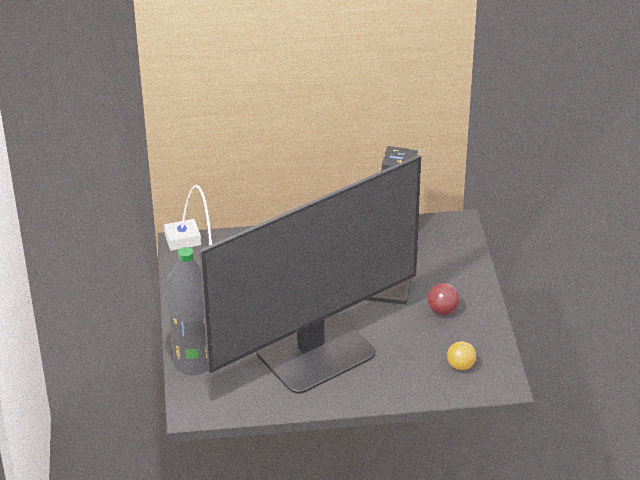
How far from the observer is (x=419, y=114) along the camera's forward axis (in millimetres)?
3878

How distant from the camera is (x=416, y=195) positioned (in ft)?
10.972

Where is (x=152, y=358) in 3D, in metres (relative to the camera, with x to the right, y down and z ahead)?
(-0.454, 0.321, 4.299)

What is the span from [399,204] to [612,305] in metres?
1.327

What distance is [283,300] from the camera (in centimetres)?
327.6

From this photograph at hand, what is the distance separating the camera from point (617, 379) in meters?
4.228

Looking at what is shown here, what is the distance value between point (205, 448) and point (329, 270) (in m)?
0.927

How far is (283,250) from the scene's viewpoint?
3.191 meters

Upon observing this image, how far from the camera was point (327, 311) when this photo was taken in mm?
3381

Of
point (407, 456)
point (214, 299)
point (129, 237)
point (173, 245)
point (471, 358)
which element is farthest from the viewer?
point (129, 237)

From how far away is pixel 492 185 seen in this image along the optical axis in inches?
191.94

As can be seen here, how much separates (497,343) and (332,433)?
0.764 m

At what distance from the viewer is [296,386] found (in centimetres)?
335.4

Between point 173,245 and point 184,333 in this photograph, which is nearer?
point 184,333

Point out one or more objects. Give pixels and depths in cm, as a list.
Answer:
- bottle (187, 315): 328.3 cm
- ball (443, 299): 349.0 cm

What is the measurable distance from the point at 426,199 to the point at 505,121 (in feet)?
3.818

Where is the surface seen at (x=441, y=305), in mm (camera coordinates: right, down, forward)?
(268, 144, 3493)

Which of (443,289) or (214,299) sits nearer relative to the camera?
(214,299)
